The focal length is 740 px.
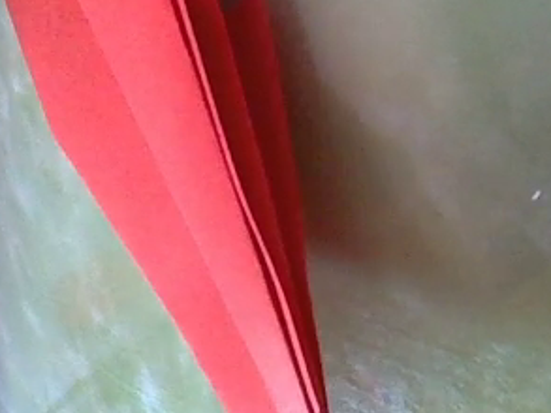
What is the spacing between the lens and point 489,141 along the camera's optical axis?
0.073 m

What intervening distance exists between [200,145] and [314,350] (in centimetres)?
3.4

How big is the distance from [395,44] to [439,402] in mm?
45

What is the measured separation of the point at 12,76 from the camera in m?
0.183

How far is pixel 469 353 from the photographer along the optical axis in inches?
3.35

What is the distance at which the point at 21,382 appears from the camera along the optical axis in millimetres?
285

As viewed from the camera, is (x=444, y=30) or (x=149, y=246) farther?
(x=149, y=246)

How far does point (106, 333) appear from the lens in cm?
18.6

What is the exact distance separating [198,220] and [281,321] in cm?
2.9

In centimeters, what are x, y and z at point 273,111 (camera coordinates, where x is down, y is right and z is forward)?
(-1.3, 0.0, 9.7)

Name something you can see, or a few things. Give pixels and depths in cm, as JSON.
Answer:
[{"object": "stacked red layers", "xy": [147, 98], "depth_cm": 11.7}]

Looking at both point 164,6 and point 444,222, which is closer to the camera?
point 444,222

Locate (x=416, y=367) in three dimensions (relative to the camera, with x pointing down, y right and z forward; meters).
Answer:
(0.021, 0.018, 0.094)

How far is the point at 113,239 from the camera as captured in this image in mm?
163

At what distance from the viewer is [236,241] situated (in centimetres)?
10.9

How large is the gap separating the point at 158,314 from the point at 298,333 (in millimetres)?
69

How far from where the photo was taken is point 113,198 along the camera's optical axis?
0.487 feet

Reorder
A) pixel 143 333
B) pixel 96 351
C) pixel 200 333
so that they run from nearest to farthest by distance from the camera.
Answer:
1. pixel 200 333
2. pixel 143 333
3. pixel 96 351
